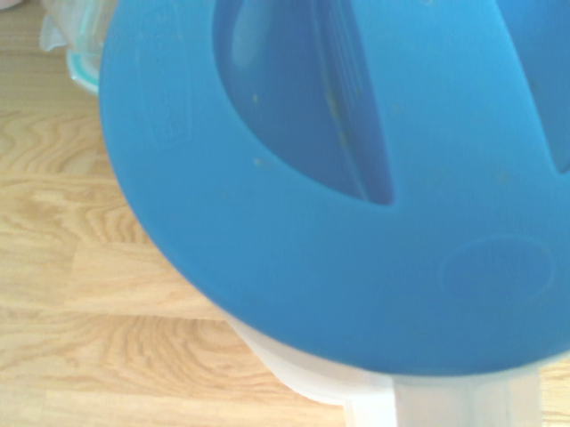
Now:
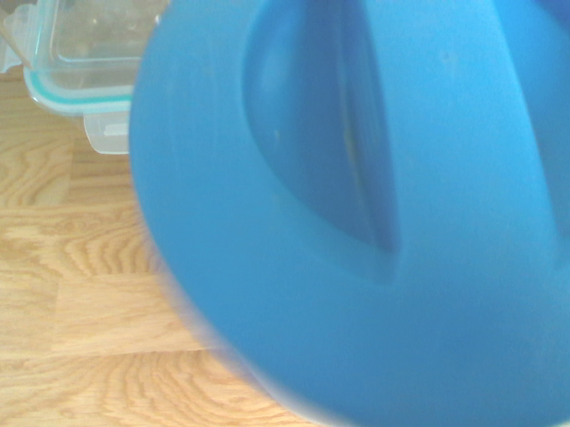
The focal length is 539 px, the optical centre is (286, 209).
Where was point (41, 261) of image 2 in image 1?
[63, 225]
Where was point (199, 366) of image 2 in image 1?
[194, 333]
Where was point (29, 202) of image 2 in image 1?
[58, 170]
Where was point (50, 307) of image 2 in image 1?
[67, 266]
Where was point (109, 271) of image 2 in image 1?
[123, 240]
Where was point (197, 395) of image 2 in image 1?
[189, 359]
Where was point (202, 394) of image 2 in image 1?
[194, 359]
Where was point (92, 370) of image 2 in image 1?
[98, 326]
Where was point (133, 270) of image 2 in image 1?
[144, 241]
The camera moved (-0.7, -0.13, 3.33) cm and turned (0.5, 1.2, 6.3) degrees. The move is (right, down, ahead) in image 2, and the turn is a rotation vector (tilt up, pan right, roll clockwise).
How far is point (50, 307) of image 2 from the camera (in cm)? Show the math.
In image 1: (67, 266)
Lens distortion: small
Without the rotation = (67, 266) rotated by (-0.5, -1.2, -6.3) degrees = (61, 296)
Disparity in x = 61 - 50 = 11 px
Pixels from centre = 61 - 286 = -225 px
Depth = (focal length · move right - pixels from centre · move ahead) / disparity = (539 · (-0.7) - (-225) · 3.33) / 11 = (-377.3 - (-749.25)) / 11 = 371.95 / 11 = 33.8 cm
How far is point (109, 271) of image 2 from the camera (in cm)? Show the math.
In image 1: (123, 240)
Lens distortion: small
Without the rotation = (123, 240) rotated by (-0.5, -1.2, -6.3) degrees = (115, 263)
Disparity in y = 263 - 271 = -8 px, too small to triangulate
Estimated depth ≈ 35.0 cm
